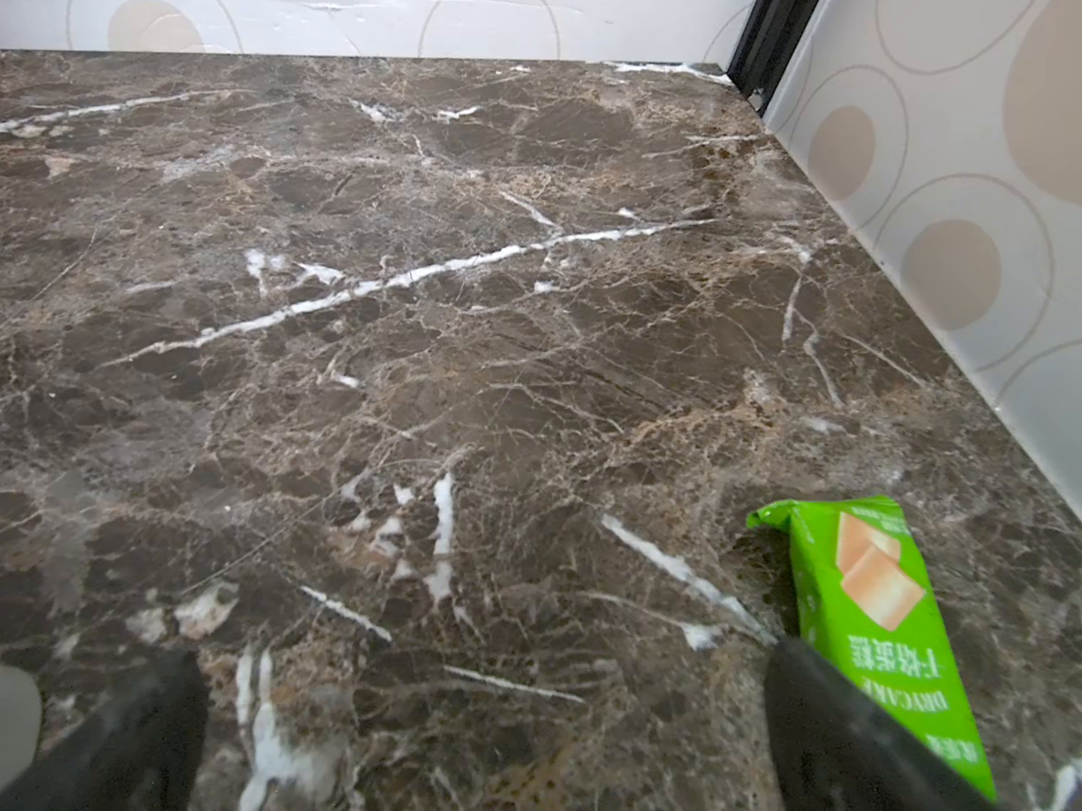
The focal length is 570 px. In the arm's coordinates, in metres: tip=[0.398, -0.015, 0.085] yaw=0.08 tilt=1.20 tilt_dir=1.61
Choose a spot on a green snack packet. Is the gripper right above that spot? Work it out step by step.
Green snack packet: pixel (871, 619)
Going straight down, the gripper lands at: (461, 756)
Error right in the image ≈ 0.111 m
Error up in the image ≈ 0.028 m
Image right, in the arm's axes = (cos(yaw), sin(yaw)) = (cos(0.08), sin(0.08)) = (0.997, 0.080)
Image up, in the arm's axes = (-sin(yaw), cos(yaw)) = (-0.080, 0.997)
Move = error right × image right + error up × image up = 0.111 × (0.997, 0.080) + 0.028 × (-0.080, 0.997) = (0.108, 0.037) m
New position = tip + move = (0.398, -0.015) + (0.108, 0.037) = (0.506, 0.022) m
Length of the move = √(0.108² + 0.037²) = 0.114 m
Lined up (within 0.02 m)? 0.114 ≥ 0.02, so no
